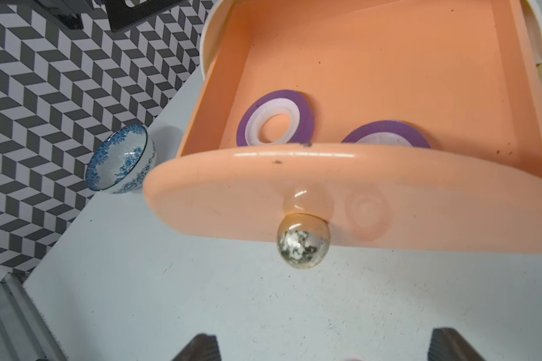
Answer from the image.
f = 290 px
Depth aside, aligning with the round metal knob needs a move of 0.2 inches to the left and 0.5 inches up.
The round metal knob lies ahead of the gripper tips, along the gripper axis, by 1.2 inches.
